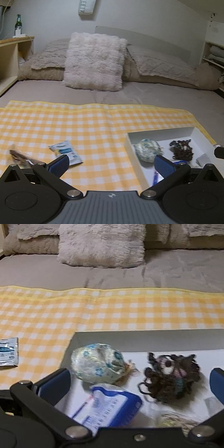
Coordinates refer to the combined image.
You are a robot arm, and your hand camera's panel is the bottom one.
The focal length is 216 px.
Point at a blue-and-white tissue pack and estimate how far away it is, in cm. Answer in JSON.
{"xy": [112, 408], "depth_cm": 24.4}
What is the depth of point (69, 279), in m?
0.690
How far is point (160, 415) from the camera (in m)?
0.268
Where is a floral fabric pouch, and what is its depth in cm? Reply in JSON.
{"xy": [96, 362], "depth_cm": 33.6}
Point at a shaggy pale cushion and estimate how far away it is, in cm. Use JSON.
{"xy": [105, 225], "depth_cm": 70.5}
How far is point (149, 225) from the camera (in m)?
0.831
